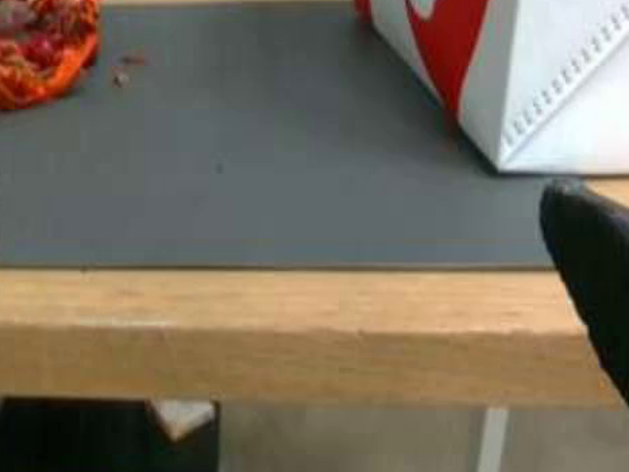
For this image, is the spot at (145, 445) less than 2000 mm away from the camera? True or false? True.
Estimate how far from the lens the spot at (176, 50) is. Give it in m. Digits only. 0.451
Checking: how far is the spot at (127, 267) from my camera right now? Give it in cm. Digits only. 22.6
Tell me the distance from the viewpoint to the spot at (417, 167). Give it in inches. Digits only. 11.7
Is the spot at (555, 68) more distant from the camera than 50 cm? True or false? False.
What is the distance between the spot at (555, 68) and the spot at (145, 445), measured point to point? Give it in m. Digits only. 1.100
